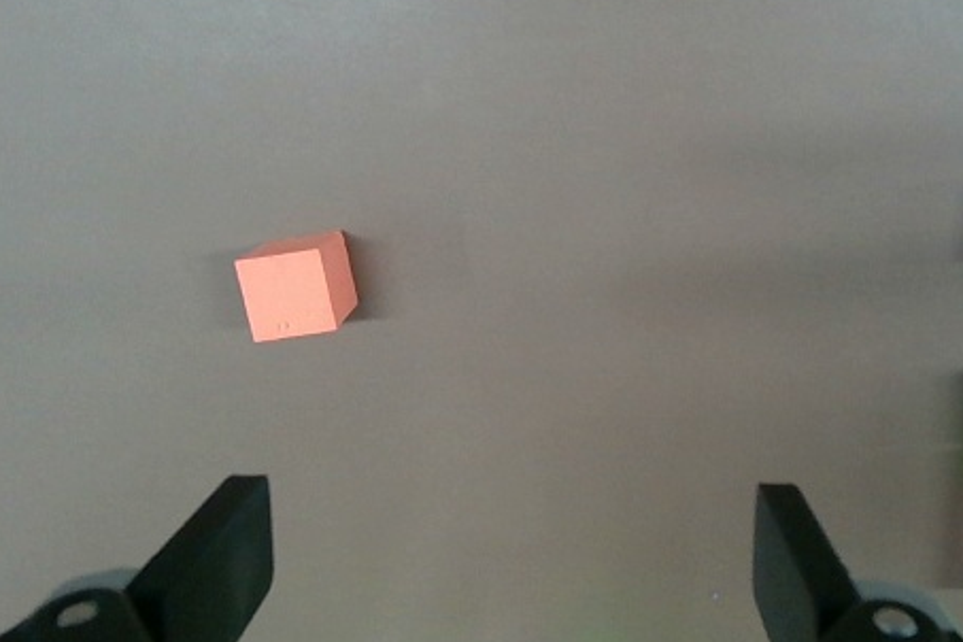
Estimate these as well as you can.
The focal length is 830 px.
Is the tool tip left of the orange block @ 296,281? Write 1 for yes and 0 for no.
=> 0
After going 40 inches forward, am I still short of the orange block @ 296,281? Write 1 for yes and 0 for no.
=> 0
